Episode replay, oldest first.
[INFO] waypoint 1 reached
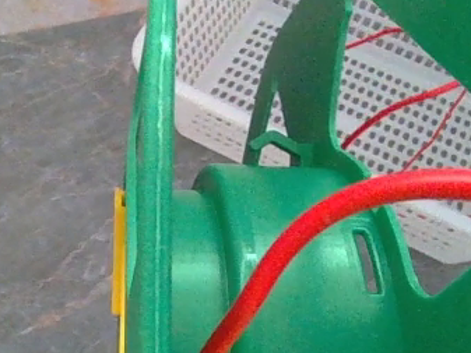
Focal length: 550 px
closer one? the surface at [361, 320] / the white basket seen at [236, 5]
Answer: The surface at [361, 320]
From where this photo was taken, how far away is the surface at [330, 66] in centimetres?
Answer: 18.1 centimeters
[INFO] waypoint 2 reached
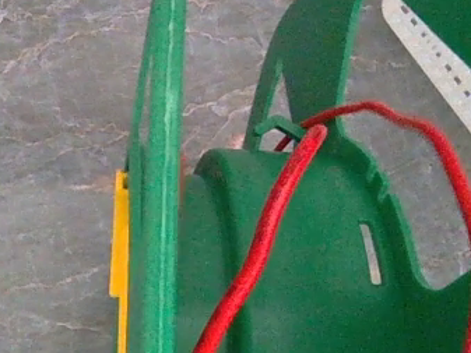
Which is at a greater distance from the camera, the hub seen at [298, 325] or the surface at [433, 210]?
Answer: The surface at [433, 210]
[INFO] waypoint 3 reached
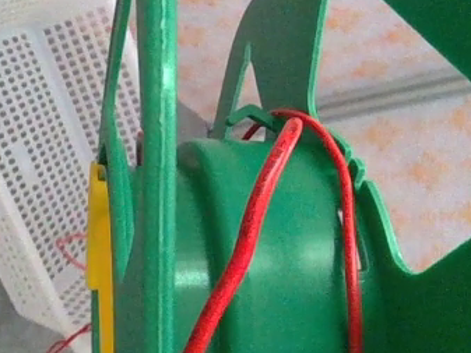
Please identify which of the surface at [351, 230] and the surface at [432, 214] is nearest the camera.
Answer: The surface at [351, 230]
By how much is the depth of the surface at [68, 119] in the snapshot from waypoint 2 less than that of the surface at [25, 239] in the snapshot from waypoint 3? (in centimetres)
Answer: 12.6 centimeters
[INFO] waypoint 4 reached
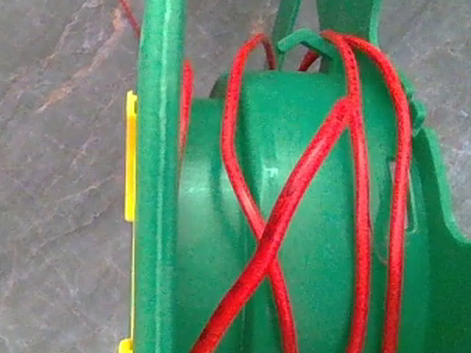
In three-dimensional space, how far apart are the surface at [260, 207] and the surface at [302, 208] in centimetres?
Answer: 1.1 centimeters
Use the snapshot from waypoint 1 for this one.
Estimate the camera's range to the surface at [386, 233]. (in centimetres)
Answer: 14.0 centimeters
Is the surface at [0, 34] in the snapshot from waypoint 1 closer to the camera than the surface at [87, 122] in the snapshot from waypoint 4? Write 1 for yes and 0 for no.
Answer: 0
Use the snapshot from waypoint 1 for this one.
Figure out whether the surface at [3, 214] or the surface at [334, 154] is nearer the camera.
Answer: The surface at [334, 154]
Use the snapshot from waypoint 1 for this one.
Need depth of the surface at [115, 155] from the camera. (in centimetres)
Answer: 49.6 centimeters
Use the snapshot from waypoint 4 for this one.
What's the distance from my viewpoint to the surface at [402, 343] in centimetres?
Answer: 12.4 centimeters
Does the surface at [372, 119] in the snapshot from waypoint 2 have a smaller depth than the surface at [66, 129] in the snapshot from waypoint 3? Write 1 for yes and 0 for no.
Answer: 1
